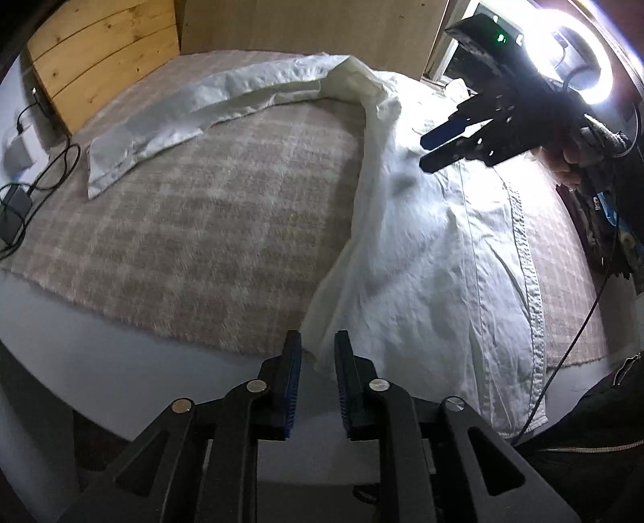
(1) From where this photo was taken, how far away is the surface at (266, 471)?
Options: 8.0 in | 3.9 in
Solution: 3.9 in
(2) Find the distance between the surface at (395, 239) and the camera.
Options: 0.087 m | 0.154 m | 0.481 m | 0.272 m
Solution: 0.154 m
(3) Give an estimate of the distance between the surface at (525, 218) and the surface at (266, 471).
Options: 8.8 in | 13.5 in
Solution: 13.5 in
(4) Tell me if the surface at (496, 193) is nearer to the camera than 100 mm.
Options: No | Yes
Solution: No
